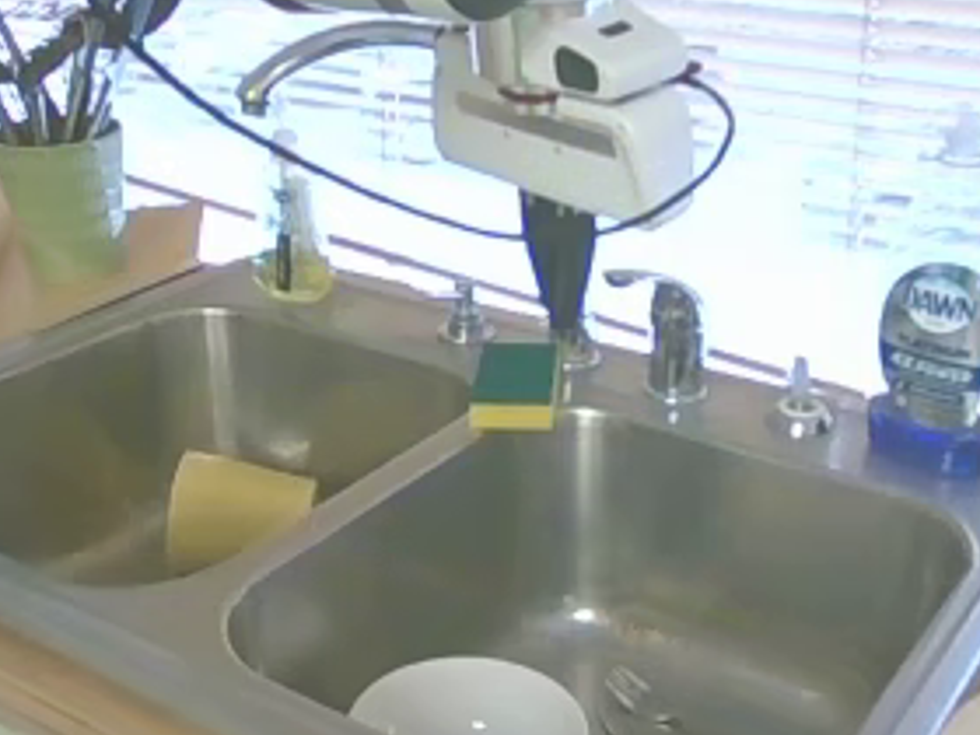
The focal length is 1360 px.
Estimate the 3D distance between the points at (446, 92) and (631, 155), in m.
0.17
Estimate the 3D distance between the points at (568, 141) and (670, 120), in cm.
6.8
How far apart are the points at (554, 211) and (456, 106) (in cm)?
9.7
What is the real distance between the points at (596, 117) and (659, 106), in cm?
3.5
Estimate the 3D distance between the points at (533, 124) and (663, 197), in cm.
10.4
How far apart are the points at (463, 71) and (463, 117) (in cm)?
3.2
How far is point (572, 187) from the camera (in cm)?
81.3
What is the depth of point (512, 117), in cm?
83.5
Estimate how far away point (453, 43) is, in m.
0.87
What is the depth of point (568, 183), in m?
0.81
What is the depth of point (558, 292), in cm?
88.0
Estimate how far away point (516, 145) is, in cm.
83.9
